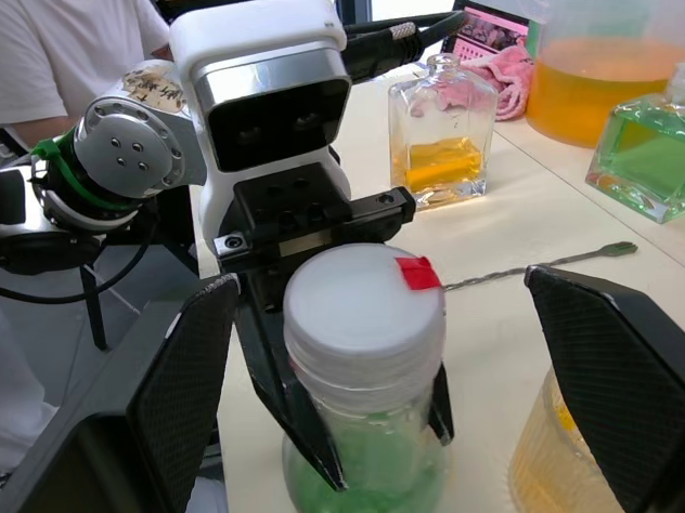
The range from the camera to the square bottle near x=442, y=131 is 40.3 centimeters.
The spot at pixel x=554, y=208 is at a depth of 42.8 centimeters.
The distance between the lens and the spot at pixel x=237, y=245 is 14.1 centimeters.
The distance between the lens and the spot at pixel x=663, y=273 is 34.6 centimeters.
Judging by eye, the spot at pixel x=255, y=210 is 14.3 centimeters from the camera.
The spot at pixel x=528, y=185 has a depth from the camera of 46.1 centimeters.
